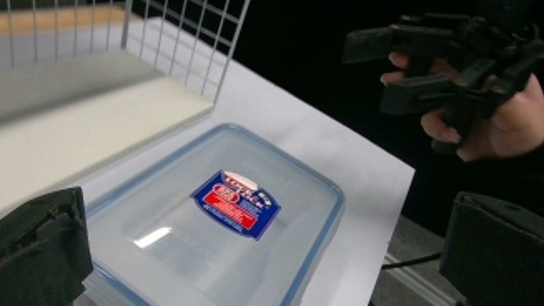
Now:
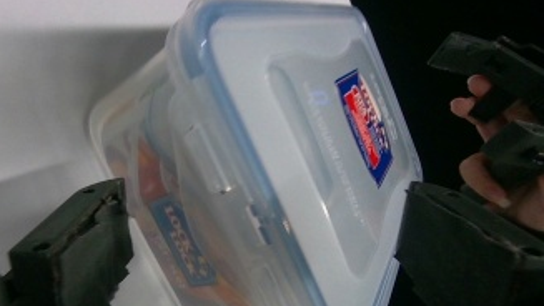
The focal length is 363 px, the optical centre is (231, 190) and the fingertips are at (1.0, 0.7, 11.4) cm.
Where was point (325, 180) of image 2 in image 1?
[189, 269]
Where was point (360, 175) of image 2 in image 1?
[229, 243]
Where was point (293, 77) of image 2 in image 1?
[147, 220]
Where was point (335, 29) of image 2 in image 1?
[194, 156]
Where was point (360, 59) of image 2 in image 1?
[230, 156]
